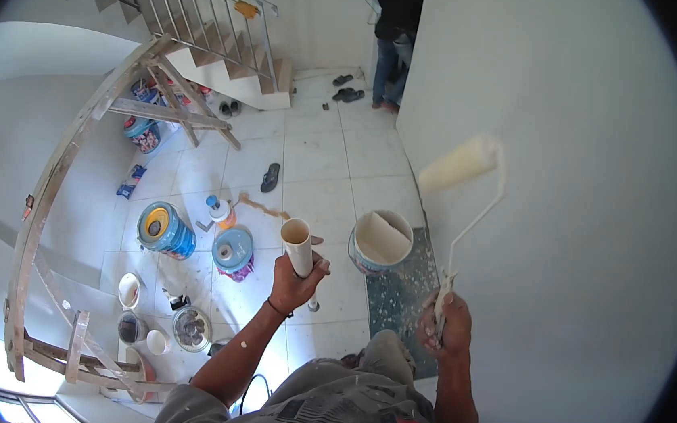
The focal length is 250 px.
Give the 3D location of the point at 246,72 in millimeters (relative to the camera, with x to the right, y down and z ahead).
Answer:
(-774, -1205, 1787)

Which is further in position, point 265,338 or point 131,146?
point 131,146

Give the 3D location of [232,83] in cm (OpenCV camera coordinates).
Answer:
(-97.1, -119.6, 193.4)

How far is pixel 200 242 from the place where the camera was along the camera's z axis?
1.61 metres

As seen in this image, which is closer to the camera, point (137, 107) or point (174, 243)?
point (137, 107)

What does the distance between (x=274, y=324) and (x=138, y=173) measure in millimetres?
2471

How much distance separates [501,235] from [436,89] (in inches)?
35.85

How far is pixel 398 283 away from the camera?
150.9 centimetres

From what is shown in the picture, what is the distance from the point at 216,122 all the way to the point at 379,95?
1475 mm

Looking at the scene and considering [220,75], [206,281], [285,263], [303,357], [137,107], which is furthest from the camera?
[220,75]

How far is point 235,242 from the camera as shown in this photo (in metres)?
1.55

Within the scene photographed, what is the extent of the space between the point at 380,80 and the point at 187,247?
6.988 feet

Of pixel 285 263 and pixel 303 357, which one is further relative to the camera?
pixel 303 357

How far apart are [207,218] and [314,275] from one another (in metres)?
1.59

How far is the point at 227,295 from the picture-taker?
144.2 centimetres

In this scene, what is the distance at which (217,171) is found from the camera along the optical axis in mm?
1876

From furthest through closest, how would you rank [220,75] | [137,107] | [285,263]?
1. [220,75]
2. [137,107]
3. [285,263]

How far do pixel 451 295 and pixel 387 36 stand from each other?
73.04 inches

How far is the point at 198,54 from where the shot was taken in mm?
1610

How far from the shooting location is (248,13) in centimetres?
131.0

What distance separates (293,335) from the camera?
4.417 ft

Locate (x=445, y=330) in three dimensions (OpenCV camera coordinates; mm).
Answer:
(172, 188, 336)

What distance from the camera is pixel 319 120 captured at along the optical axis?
2.16 meters
